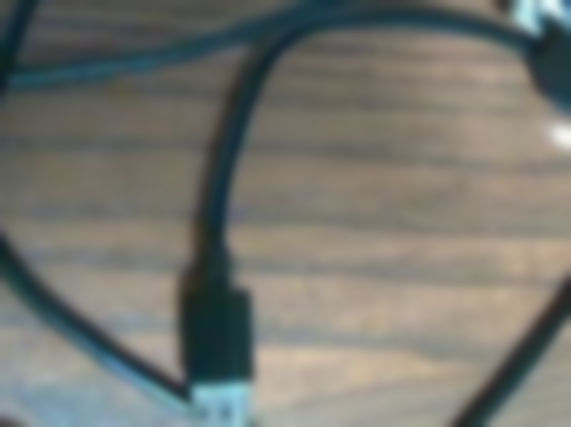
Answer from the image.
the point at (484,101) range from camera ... 22.7 cm
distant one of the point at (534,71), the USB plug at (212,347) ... the point at (534,71)
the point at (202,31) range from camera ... 20.0 cm
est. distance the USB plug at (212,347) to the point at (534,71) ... 12.2 cm
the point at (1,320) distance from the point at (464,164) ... 12.1 cm
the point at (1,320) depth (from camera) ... 18.0 cm
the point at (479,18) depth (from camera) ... 22.8 cm
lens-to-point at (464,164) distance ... 22.3 cm
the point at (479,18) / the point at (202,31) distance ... 8.0 cm
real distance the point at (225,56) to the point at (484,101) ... 7.4 cm
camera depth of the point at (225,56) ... 20.1 cm
